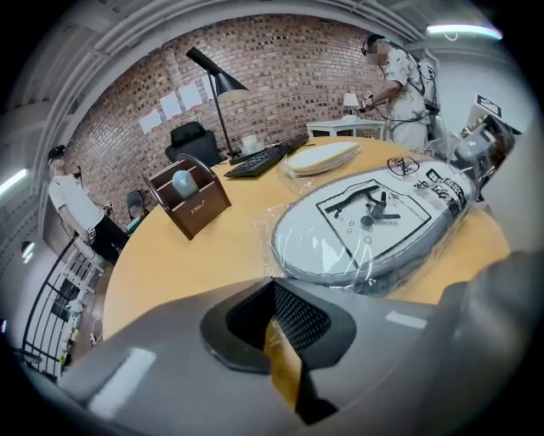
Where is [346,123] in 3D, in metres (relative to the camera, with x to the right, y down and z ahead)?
(0.810, -0.988, 1.075)

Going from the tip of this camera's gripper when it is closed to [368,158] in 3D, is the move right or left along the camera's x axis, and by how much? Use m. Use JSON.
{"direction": "right", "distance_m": 0.248}

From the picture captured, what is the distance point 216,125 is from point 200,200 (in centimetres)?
159.6

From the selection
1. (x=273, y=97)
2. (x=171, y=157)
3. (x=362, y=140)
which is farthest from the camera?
(x=273, y=97)

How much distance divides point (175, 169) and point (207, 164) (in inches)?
44.66

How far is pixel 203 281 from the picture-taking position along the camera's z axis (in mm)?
130

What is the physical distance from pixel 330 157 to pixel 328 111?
1886 millimetres

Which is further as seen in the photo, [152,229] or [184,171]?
[152,229]

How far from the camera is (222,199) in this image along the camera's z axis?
23.0 centimetres

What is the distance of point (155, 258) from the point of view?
0.593ft

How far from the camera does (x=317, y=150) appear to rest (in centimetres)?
29.3

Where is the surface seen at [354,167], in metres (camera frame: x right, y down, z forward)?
(0.188, -0.109, 0.250)

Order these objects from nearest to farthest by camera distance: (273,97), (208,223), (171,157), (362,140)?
(208,223) < (362,140) < (171,157) < (273,97)

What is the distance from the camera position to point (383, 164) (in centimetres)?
23.2

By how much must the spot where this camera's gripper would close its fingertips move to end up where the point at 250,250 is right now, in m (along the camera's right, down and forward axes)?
(-0.032, -0.011, 0.040)

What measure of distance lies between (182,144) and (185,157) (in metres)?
1.19

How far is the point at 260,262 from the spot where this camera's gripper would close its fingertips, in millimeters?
31

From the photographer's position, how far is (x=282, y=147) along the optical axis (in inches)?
15.85

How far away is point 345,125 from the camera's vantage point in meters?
1.01

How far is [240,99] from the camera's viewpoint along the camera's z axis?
45.79 inches

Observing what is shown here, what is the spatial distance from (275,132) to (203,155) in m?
0.94

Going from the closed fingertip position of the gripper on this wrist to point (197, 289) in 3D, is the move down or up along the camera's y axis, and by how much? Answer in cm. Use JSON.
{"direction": "down", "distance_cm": 3.1}

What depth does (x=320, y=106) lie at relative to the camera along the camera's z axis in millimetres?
1350

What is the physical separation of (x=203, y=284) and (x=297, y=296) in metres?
0.11

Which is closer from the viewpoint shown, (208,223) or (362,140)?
(208,223)

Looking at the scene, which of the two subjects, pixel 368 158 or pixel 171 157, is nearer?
pixel 368 158

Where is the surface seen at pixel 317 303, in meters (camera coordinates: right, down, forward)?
(0.027, 0.050, 0.062)
